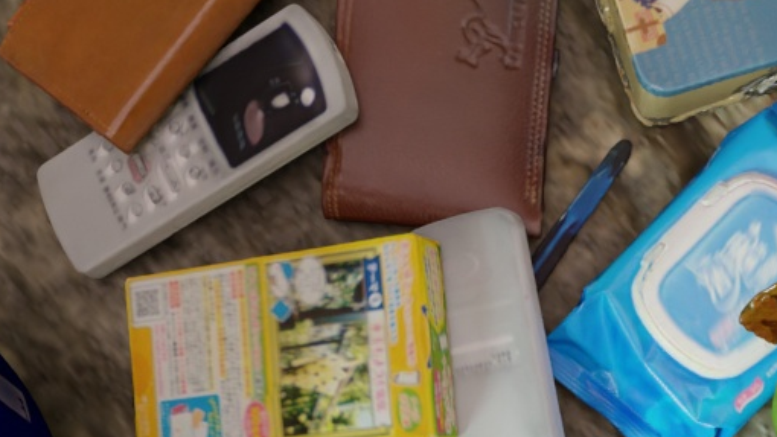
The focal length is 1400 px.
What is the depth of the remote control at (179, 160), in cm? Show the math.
Opposite edges: (54, 231), (339, 53)
Physical size across the view ≈ 14.7 cm
Apparent size = √((339 - 54)² + (231 - 53)²) = 336 px
Depth = focal length × physical size / apparent size = 1400 × 14.7 / 336 = 61.2 cm
